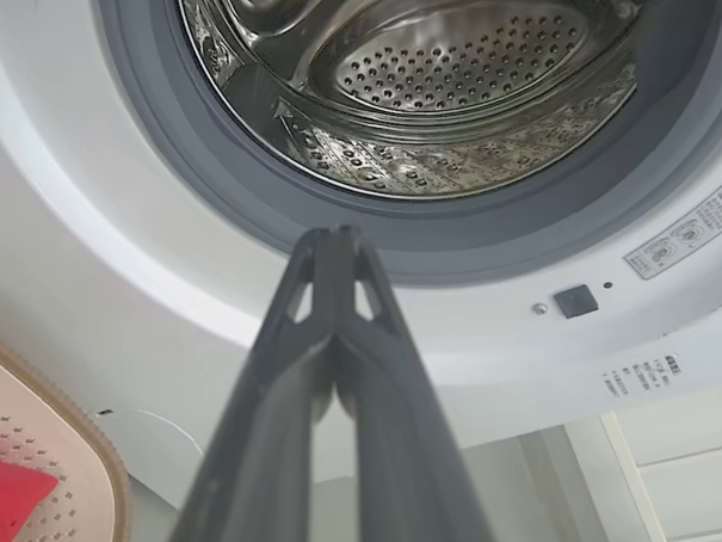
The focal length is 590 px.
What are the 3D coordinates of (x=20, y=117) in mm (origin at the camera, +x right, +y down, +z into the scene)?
(-210, -94, 347)

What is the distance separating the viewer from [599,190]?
0.349 m

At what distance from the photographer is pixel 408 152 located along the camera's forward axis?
0.734 meters

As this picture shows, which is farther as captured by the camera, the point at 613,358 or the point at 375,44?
the point at 375,44

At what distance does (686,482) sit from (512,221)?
1822mm

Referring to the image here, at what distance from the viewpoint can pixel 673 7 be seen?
304 millimetres

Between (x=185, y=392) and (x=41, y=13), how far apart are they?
0.303 m

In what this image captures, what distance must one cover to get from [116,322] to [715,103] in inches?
16.25

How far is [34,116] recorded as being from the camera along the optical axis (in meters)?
0.350

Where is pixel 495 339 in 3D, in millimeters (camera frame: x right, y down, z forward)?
(96, 49, 428)

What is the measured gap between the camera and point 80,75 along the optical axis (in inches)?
13.07

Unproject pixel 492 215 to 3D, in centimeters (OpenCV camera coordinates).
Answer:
(8.9, -3.8, 40.0)

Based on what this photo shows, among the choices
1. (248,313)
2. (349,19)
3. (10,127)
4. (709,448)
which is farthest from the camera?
(709,448)

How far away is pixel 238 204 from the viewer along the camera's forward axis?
379 mm

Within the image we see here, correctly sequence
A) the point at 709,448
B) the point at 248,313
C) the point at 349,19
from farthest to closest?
1. the point at 709,448
2. the point at 349,19
3. the point at 248,313

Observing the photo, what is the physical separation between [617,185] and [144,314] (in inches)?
12.97

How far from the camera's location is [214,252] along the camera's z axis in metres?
0.410

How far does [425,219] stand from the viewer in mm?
422

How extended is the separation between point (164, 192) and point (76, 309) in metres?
0.127

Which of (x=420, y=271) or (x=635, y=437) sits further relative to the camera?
(x=635, y=437)

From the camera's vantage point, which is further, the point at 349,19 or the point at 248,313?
the point at 349,19

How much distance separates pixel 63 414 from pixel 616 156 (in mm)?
416

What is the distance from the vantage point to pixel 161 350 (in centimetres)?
45.4
